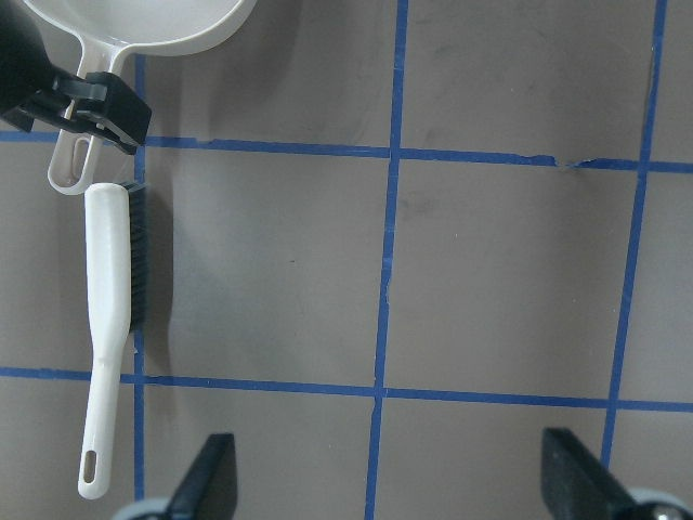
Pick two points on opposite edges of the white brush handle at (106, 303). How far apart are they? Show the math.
Real size ≈ 27.3 cm
Opposite edges: (102, 494), (109, 183)
Apparent size = sqrt((109 - 102)^2 + (494 - 183)^2) = 311 px
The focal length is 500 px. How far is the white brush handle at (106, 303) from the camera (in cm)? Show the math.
Depth = focal length * real size / apparent size = 500 * 27.3 / 311 = 43.9 cm
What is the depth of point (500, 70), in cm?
46.6
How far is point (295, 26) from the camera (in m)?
0.464
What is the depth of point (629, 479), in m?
0.518
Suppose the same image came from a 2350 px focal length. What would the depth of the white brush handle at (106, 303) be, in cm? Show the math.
Depth = focal length * real size / apparent size = 2350 * 27.3 / 311 = 206.3 cm
